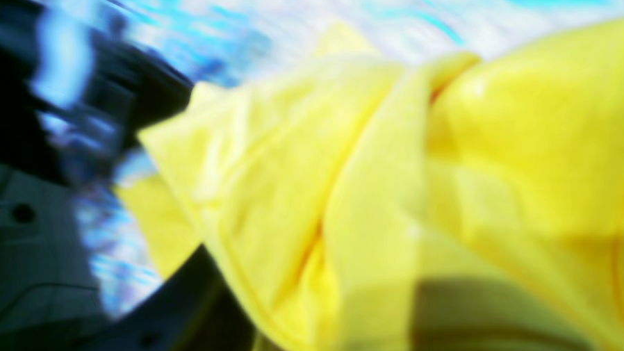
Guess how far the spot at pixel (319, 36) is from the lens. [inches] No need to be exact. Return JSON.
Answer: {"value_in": 12}
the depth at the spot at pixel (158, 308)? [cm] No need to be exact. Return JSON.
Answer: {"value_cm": 6}
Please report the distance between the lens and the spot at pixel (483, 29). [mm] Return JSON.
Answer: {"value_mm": 265}
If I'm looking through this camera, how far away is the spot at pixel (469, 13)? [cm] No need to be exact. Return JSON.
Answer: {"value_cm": 27}
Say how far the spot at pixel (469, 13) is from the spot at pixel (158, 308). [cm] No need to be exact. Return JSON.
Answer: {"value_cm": 28}
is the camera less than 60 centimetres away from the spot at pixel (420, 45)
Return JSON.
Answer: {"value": true}
